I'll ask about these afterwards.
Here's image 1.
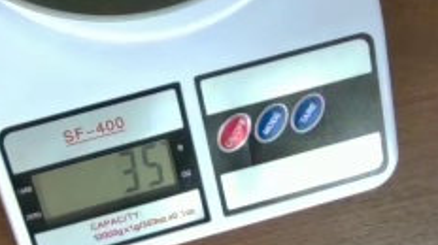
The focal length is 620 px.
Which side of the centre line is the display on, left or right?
left
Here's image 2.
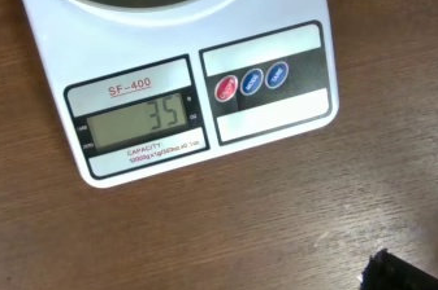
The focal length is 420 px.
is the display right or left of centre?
left
